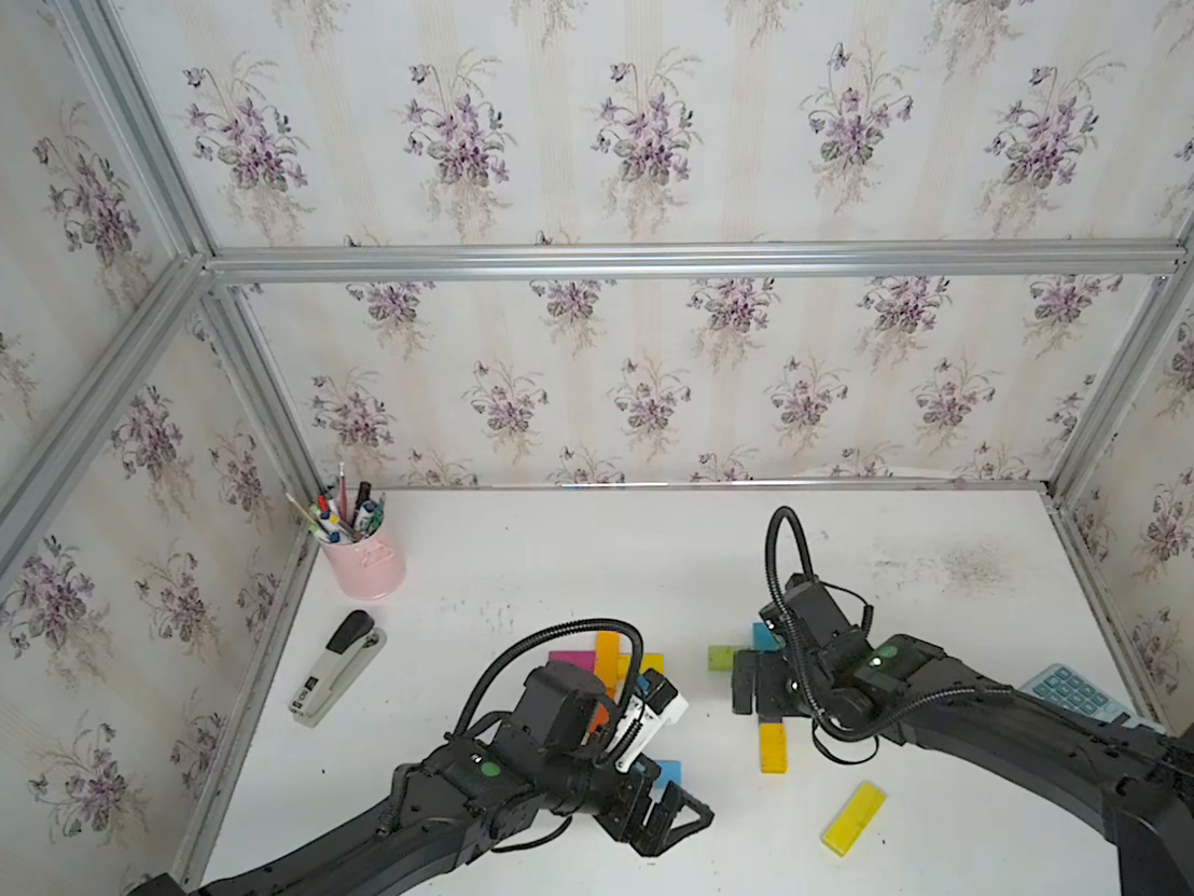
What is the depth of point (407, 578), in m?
1.128
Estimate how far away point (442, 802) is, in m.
0.566
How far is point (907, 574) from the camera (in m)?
1.138
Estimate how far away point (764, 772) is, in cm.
94.2
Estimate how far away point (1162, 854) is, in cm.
44.3
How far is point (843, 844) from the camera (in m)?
0.880
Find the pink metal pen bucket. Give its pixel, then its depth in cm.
(372, 568), 104.6 cm
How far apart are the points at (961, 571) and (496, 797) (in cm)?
80.1
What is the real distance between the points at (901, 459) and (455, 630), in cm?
74.4
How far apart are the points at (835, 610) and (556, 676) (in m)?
0.249
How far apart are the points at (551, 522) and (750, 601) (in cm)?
35.2
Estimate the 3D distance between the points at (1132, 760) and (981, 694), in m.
0.109
